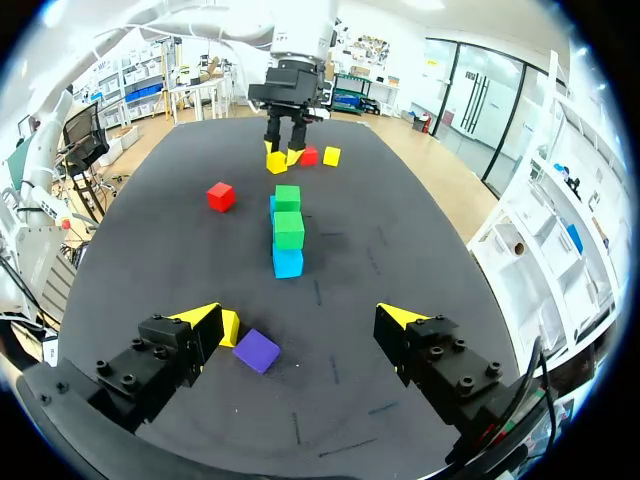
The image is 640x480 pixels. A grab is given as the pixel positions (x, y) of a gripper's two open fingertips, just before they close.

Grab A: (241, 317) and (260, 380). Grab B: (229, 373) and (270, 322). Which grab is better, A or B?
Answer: B

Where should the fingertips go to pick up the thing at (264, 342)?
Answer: [[242, 372], [273, 335]]

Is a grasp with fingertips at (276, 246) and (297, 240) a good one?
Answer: No

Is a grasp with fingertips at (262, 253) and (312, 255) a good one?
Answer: Yes

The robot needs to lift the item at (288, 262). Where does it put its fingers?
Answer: [[263, 247], [310, 246]]

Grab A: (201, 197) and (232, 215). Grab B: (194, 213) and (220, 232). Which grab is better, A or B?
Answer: A

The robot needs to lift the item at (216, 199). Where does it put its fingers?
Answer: [[199, 202], [245, 199]]

